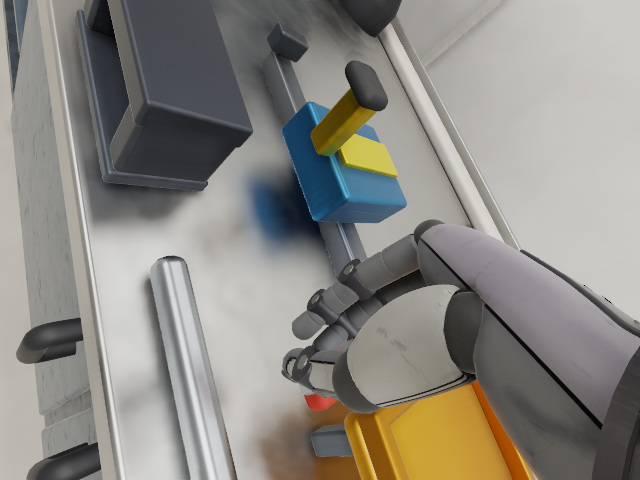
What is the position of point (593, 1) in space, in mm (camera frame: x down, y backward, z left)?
(-845, -1177, -970)

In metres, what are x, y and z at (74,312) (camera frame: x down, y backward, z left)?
(0.105, -0.482, 0.356)

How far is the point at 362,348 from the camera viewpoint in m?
0.09

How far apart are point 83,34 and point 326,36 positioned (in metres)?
0.47

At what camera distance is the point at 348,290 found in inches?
5.56

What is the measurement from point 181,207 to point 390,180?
203mm

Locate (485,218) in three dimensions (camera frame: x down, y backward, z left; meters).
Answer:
(-0.046, -0.714, -0.356)

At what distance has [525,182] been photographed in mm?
1327

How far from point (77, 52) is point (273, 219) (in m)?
0.19

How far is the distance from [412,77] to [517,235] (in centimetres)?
87.5

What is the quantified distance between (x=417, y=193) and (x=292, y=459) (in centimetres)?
47.1

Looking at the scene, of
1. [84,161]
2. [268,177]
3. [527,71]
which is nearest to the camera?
[84,161]

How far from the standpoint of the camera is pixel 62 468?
28.1cm

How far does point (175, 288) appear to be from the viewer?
0.637 ft

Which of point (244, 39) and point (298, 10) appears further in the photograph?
point (298, 10)

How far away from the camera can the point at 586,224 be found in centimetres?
120.3

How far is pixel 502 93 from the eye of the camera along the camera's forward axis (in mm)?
1375

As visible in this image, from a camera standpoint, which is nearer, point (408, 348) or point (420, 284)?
point (408, 348)

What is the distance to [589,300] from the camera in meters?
0.07

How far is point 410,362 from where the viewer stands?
0.08m

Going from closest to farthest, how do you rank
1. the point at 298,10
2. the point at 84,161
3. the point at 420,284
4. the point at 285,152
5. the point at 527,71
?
the point at 420,284, the point at 84,161, the point at 285,152, the point at 298,10, the point at 527,71

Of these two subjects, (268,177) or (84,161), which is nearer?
(84,161)

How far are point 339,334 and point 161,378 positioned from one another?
11.0 centimetres
